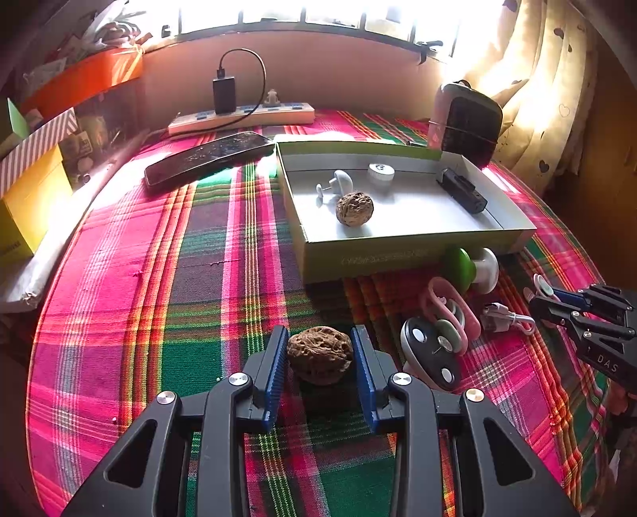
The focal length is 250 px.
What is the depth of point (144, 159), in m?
0.271
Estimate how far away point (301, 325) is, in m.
0.134
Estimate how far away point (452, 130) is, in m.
0.267
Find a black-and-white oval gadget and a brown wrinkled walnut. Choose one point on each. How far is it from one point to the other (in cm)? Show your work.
Black-and-white oval gadget: pixel (428, 350), depth ~ 10.6 cm
Brown wrinkled walnut: pixel (319, 354), depth ~ 9.6 cm
Offset across the image ~ 5.3 cm
Depth offset = 10.6 - 9.6 = 1.0 cm
Straight-line distance = sqrt(offset across the image**2 + depth offset**2) = sqrt(5.3**2 + 1.0**2) = 5.4 cm
